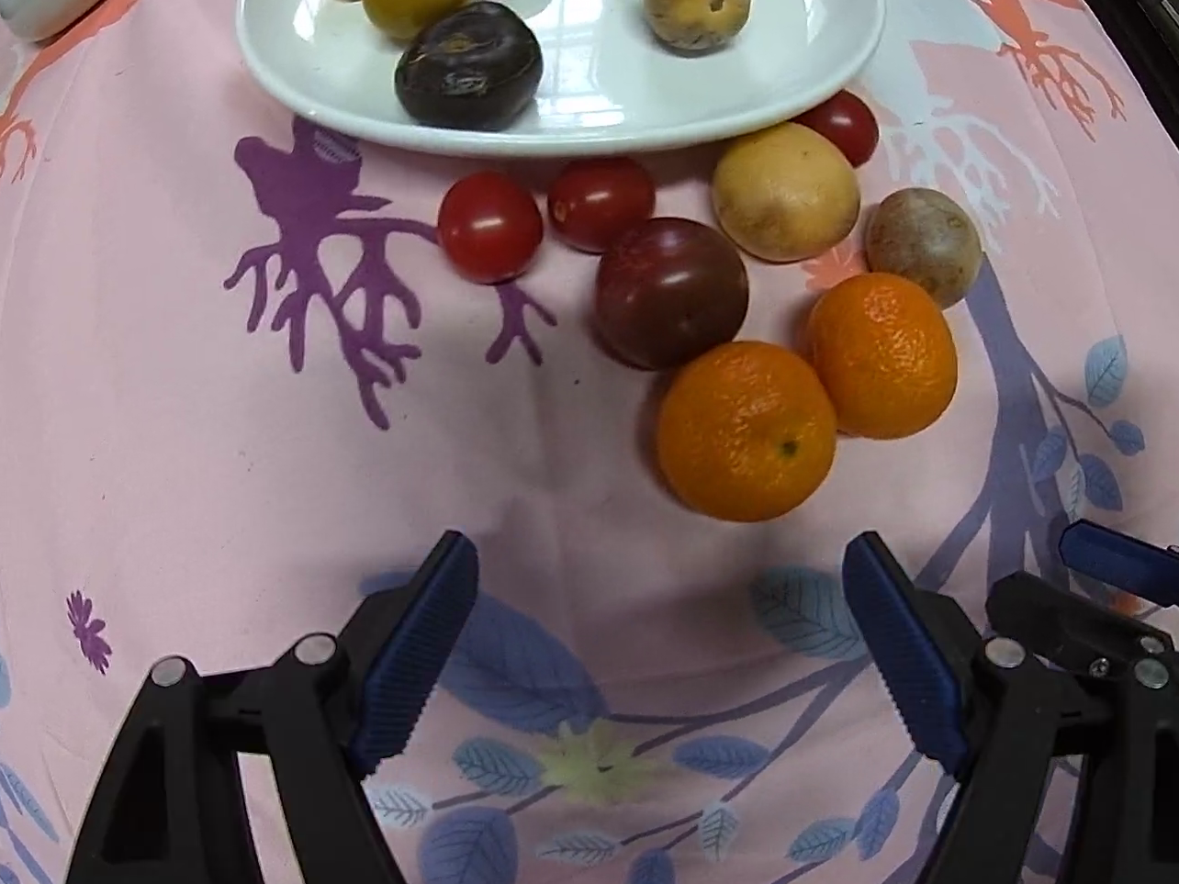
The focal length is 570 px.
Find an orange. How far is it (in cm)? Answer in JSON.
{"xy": [747, 422], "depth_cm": 12.5}
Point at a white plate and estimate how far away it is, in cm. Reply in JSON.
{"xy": [614, 91], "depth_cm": 16.9}
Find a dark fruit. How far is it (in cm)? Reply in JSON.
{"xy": [472, 71], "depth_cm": 13.5}
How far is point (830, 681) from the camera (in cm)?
14.9
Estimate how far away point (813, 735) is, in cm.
14.4
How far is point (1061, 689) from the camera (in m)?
0.058
